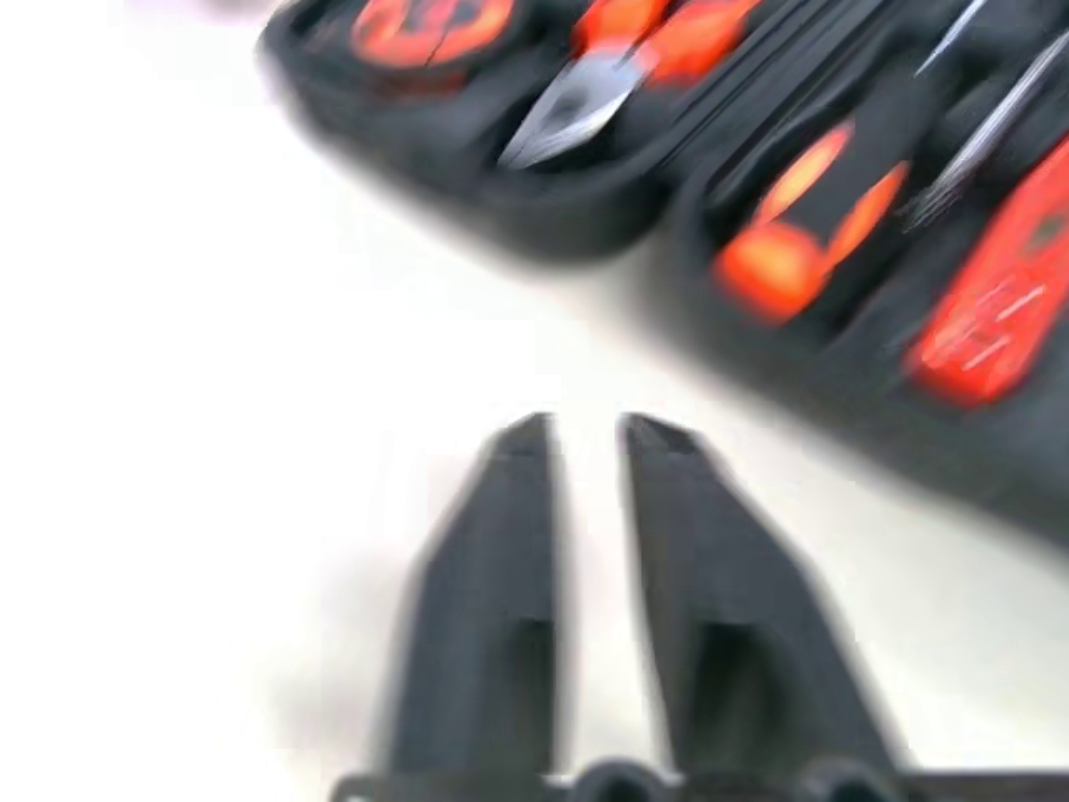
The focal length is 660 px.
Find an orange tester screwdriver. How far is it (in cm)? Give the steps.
Pixel: (837, 192)
Endpoints: (837, 127), (902, 183)
Apparent size = √((902 − 837)² + (183 − 127)²) = 86 px
Actual size ≈ 1.9 cm
Distance from the camera = focal length × actual size ÷ apparent size = 660 × 1.9 ÷ 86 = 14.6 cm
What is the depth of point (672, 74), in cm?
16.8
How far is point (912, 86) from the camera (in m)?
0.157
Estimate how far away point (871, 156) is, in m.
0.143
